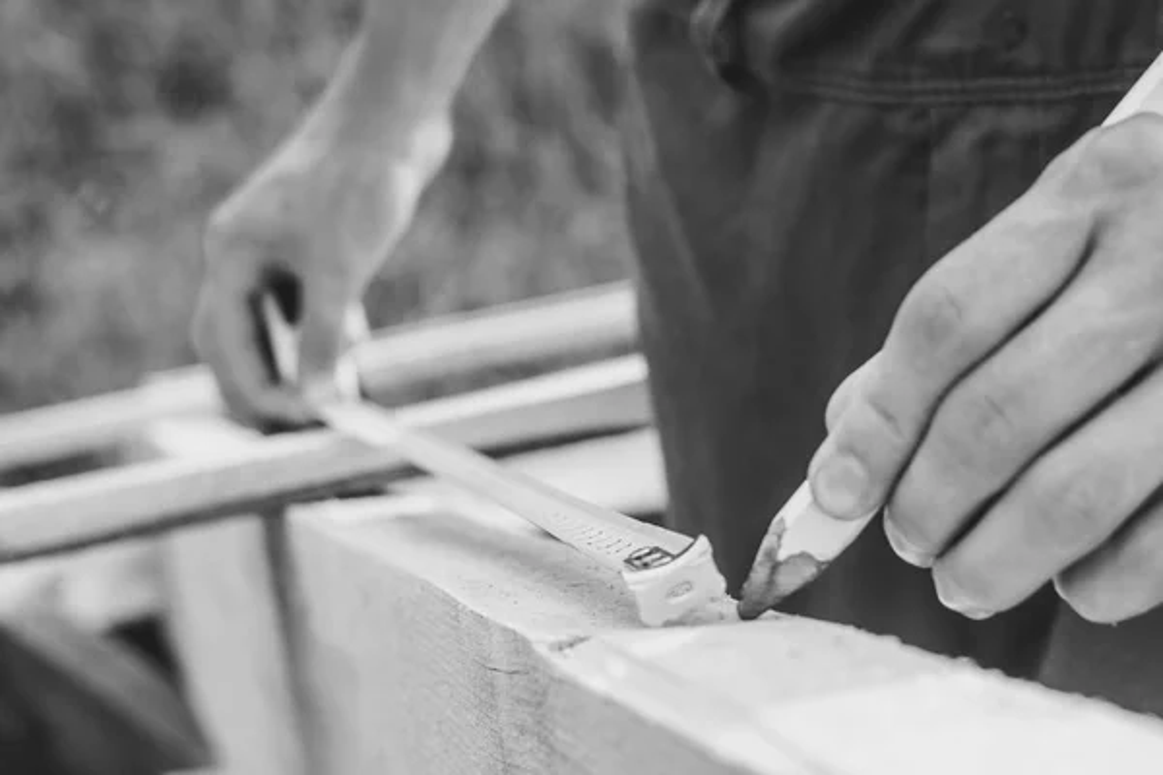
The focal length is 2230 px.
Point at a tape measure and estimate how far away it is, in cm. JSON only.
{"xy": [559, 514], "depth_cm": 101.4}
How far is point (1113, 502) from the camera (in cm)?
85.9
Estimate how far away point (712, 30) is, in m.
1.29
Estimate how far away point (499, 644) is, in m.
0.90
